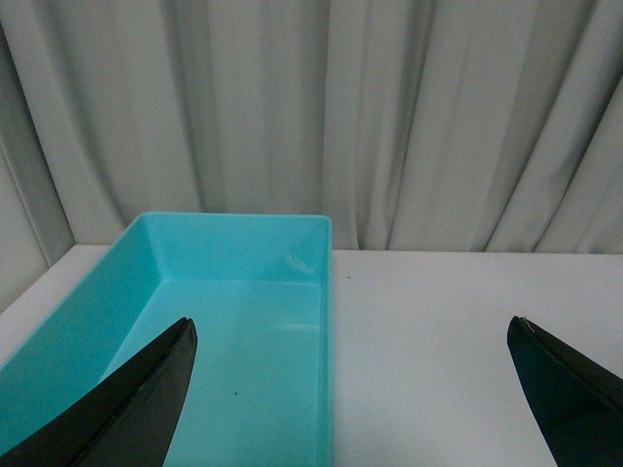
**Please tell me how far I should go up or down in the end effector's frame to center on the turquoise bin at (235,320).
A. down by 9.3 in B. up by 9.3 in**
A

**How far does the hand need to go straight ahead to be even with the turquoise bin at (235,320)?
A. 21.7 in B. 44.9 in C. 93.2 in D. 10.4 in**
D

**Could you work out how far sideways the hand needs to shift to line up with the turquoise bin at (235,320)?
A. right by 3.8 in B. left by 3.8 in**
B

